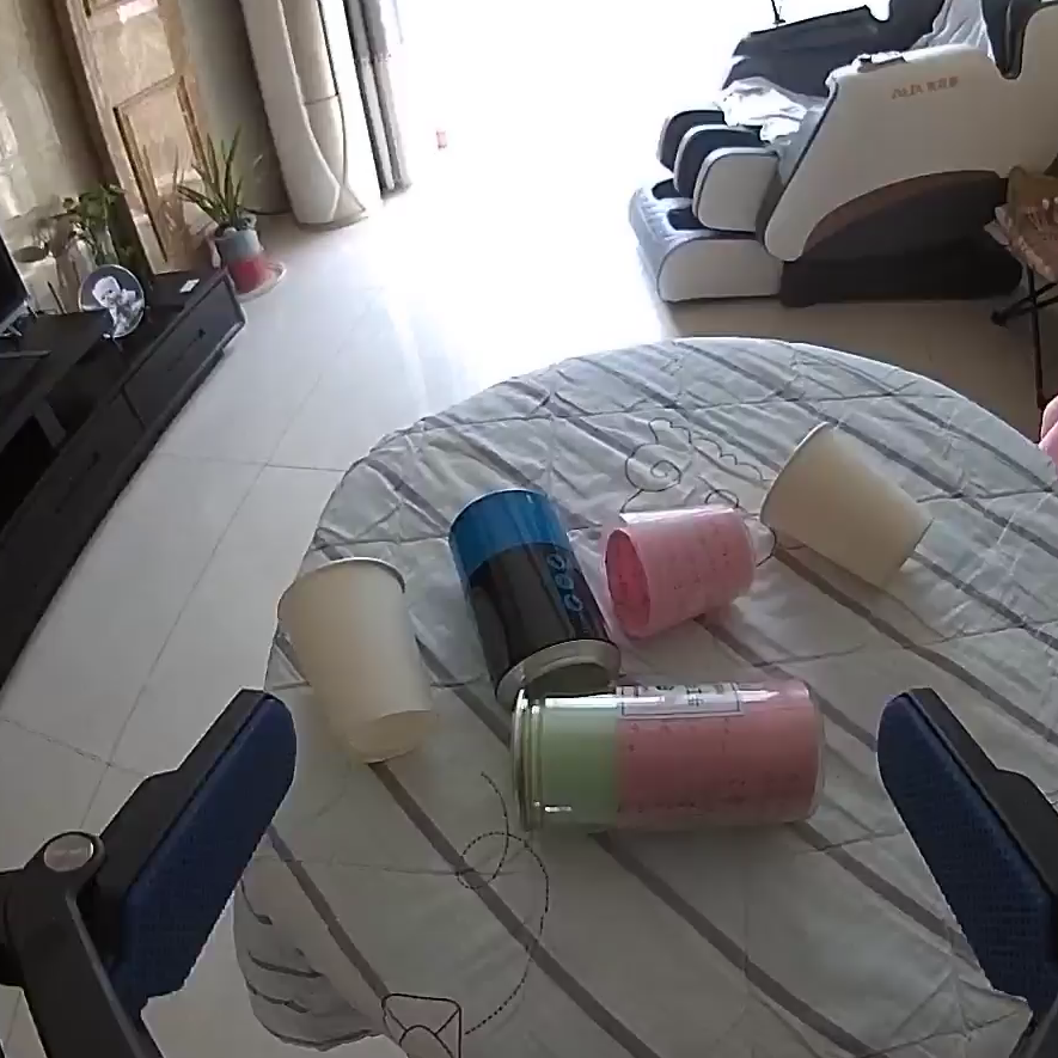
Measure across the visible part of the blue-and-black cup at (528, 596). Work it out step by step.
Physical span ≈ 6.0 cm
Opposite edges: (473, 617), (583, 577)
Span in the image = √((583 − 473)² + (617 − 577)²) = 117 px
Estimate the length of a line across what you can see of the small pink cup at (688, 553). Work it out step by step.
Physical span ≈ 5.8 cm
Opposite edges: (683, 508), (695, 617)
Span in the image = √((695 − 683)² + (617 − 508)²) = 110 px
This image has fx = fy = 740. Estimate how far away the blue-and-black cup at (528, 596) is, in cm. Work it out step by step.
Depth = focal length × physical span / span in the image = 740 × 6.0 / 117 = 37.9 cm
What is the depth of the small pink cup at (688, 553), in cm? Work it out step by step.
Depth = focal length × physical span / span in the image = 740 × 5.8 / 110 = 39.0 cm
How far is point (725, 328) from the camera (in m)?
1.882
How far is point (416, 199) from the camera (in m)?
2.645
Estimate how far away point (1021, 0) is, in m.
1.319
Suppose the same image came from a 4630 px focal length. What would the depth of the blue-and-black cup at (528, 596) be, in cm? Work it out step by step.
Depth = focal length × physical span / span in the image = 4630 × 6.0 / 117 = 237.4 cm
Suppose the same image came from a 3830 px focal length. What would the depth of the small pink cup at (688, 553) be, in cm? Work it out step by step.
Depth = focal length × physical span / span in the image = 3830 × 5.8 / 110 = 201.9 cm
